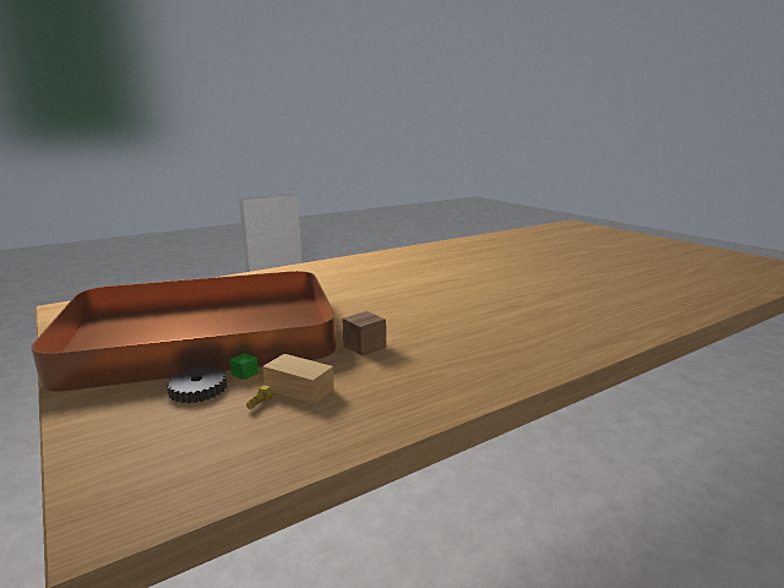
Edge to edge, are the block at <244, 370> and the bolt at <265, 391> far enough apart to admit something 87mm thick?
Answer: No.
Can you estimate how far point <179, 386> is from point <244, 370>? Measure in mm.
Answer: 64
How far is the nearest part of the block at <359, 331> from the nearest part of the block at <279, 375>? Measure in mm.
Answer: 79
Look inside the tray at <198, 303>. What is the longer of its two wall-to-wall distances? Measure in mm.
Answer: 309
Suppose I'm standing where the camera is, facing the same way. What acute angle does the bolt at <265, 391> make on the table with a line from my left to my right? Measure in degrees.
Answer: 68
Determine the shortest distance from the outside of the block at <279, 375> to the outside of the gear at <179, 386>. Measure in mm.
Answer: 40
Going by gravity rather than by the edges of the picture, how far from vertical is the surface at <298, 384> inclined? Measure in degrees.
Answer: 1
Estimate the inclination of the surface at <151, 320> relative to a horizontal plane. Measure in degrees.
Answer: 0
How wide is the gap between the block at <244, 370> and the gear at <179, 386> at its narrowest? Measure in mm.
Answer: 10
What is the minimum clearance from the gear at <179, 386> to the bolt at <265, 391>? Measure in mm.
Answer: 40
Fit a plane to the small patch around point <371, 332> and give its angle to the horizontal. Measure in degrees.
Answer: 90
